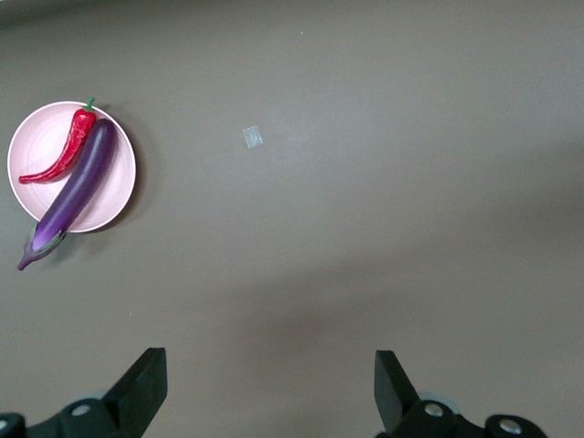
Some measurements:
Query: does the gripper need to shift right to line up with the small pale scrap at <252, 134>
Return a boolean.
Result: False
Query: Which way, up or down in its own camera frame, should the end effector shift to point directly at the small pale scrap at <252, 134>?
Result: Up
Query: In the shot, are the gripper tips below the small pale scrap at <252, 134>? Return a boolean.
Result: True
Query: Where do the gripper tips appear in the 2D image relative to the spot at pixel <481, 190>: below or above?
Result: Below
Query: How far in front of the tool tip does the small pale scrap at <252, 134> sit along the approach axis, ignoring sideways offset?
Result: 399 millimeters
